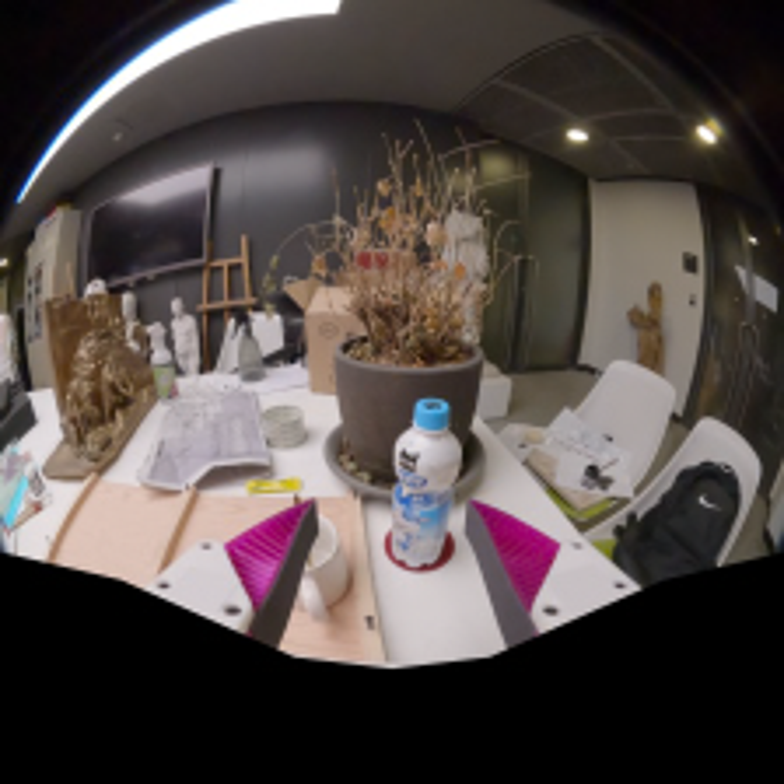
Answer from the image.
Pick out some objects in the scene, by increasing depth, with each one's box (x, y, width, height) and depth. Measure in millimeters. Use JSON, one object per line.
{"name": "white mug", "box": [298, 514, 52, 109], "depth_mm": 249}
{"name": "white plastic bottle", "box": [392, 399, 70, 168], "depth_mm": 259}
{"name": "white plastic bottle", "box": [147, 322, 31, 80], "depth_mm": 649}
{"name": "cardboard box", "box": [304, 287, 60, 109], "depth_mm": 716}
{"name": "white chair", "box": [574, 360, 102, 126], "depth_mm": 926}
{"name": "wooden easel", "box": [196, 234, 63, 137], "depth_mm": 2120}

